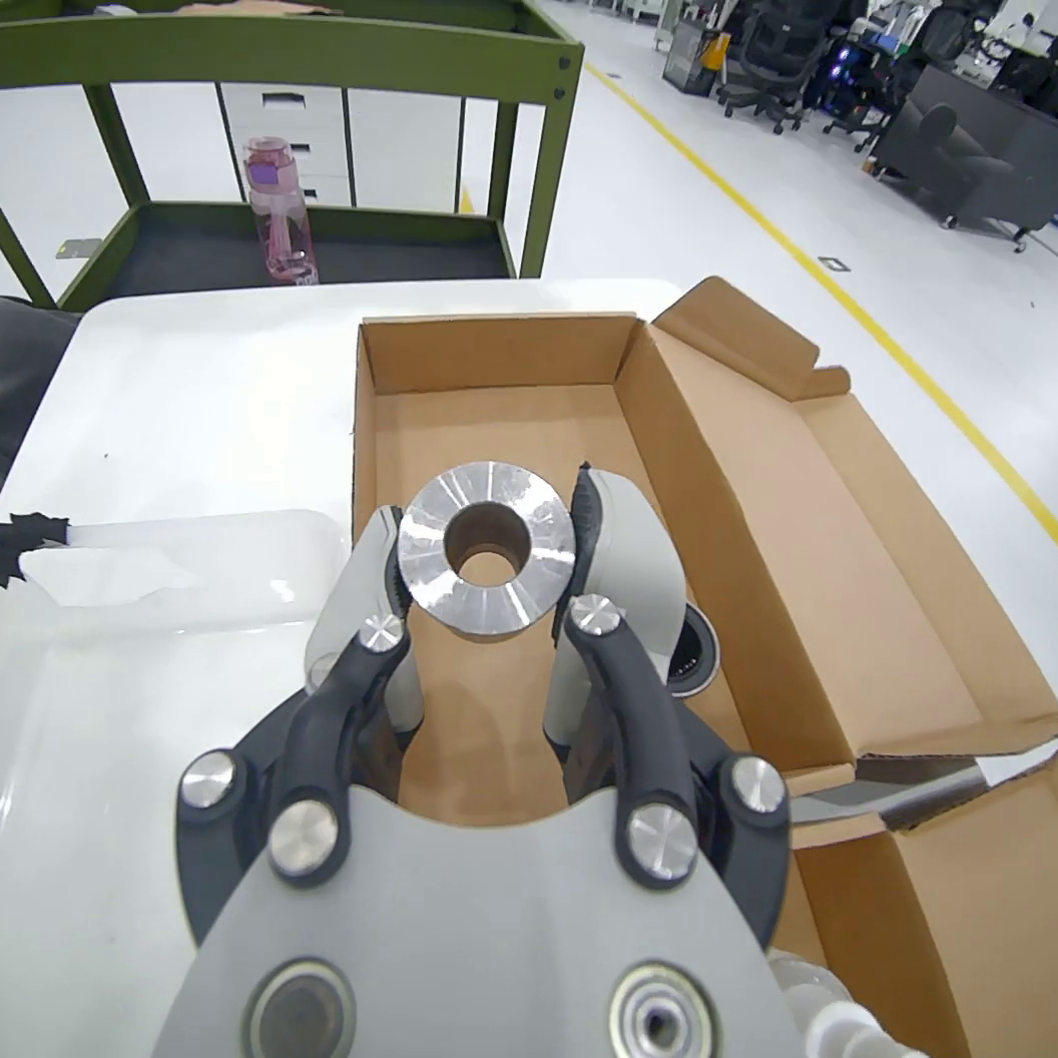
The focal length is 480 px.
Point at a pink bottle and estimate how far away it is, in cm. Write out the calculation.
Pixel: (282, 216)
Edges: (257, 217), (304, 206)
Span in pixels = √((304 - 257)² + (217 - 206)²) = 48 px
Real span ≈ 7.0 cm
Depth = focal length · real span / span in pixels = 480 · 7.0 / 48 = 70.0 cm
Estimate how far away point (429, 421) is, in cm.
38.0
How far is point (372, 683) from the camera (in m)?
0.081
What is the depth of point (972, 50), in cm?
249.2
